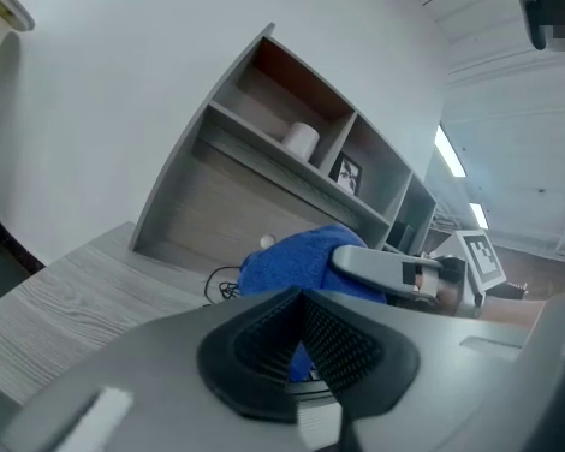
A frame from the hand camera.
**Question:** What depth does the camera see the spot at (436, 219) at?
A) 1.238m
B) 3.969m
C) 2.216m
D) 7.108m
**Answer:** B) 3.969m

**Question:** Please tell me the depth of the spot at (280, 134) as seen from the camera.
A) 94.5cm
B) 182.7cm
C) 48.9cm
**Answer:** C) 48.9cm

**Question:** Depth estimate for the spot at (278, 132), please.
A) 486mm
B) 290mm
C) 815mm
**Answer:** A) 486mm

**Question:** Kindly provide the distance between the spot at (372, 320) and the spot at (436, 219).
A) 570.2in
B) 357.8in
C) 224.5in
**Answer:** C) 224.5in

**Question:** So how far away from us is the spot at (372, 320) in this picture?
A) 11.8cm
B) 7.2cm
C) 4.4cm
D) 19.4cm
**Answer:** B) 7.2cm

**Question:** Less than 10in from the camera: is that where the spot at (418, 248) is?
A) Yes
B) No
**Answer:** B) No

